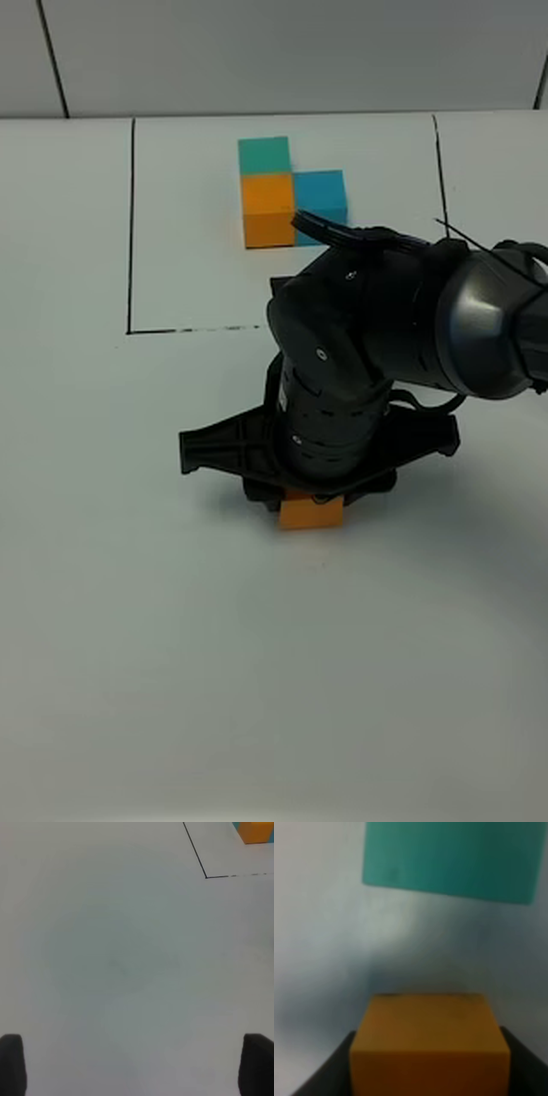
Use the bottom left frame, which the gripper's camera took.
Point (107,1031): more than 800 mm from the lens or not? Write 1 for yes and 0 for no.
0

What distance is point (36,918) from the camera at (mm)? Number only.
420

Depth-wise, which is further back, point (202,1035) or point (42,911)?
point (42,911)

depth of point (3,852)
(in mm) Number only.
502

